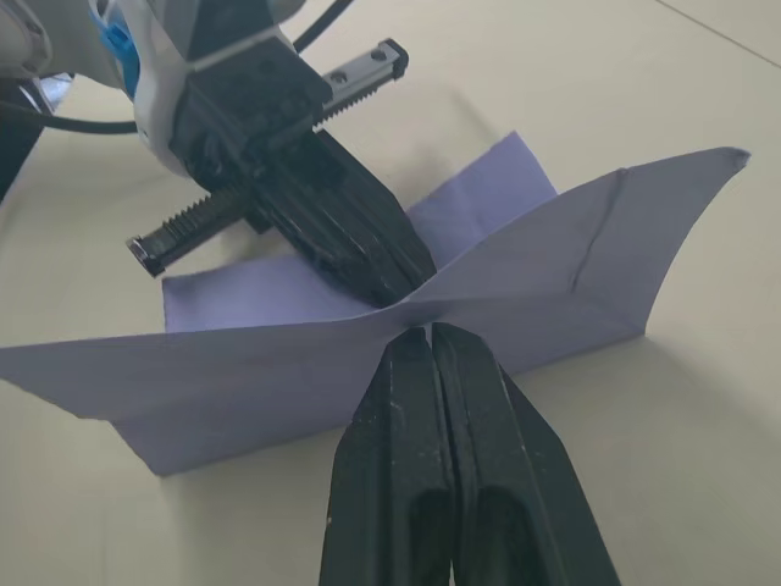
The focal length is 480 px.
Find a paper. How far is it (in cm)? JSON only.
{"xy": [221, 405], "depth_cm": 11.7}
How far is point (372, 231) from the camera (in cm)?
15.2
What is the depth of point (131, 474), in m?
0.150
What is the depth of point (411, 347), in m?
0.081
